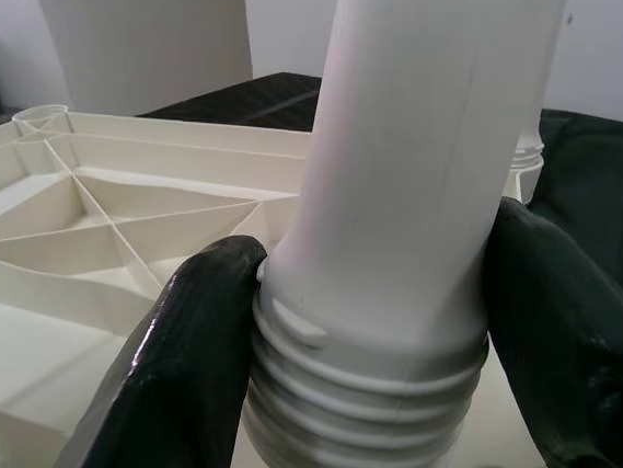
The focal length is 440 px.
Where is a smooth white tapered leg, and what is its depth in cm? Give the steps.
Position in the image: (370, 339)
Opposite edges: (305, 177), (492, 219)
Size in pixels = √((492 − 305)² + (219 − 177)²) = 192 px
Physical size ≈ 3.3 cm
Distance = focal length × physical size ÷ size in pixels = 440 × 3.3 ÷ 192 = 7.6 cm
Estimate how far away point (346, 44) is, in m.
0.069
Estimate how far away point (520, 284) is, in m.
0.070
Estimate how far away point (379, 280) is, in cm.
7.1
